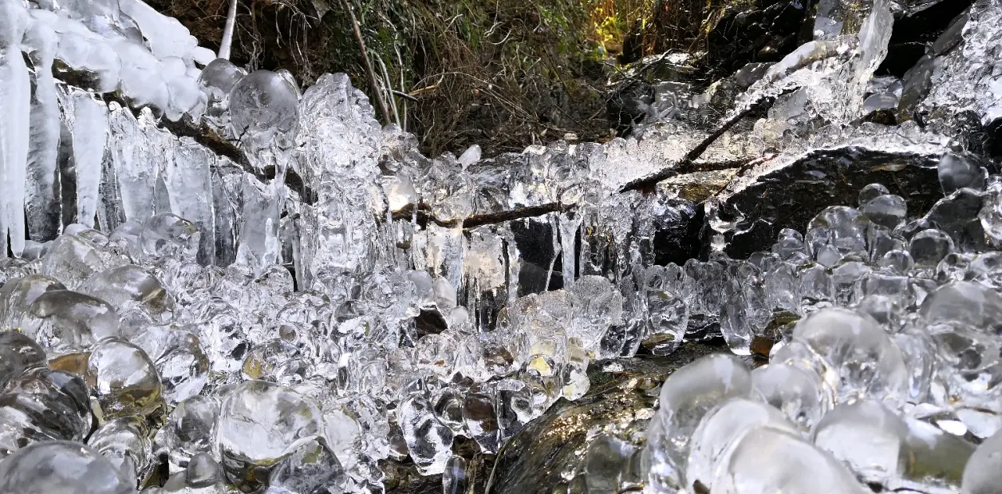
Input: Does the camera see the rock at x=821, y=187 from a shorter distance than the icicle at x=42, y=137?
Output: no
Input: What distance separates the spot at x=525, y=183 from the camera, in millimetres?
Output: About 1240 mm from the camera.
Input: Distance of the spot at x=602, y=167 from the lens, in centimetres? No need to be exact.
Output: Somewhere near 126 cm.
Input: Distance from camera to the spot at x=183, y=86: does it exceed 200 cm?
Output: no
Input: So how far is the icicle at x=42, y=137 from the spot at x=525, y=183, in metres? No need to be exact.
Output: Looks like 0.54 m.
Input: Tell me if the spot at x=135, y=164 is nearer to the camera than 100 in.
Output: yes
